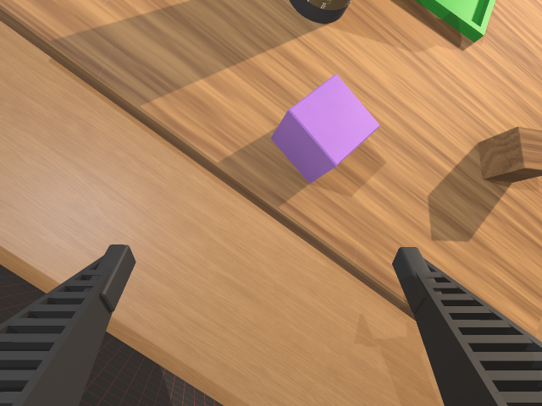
Compared with pixel (276, 266), is the block at (511, 155) closer to the camera? Reply YES or NO.
YES
Please report the distance between the lens and the cube at (323, 128).
approx. 18.8 centimeters
How far back from the lens is pixel (157, 364)?
approx. 70.0 centimeters
Say the depth of pixel (13, 137).
approx. 71.9 centimeters
Depth-wise, which is further back, pixel (226, 207) or pixel (478, 64)?
pixel (226, 207)
How far does pixel (209, 345) lie from the point of view of this shot?
approx. 74.4 centimeters
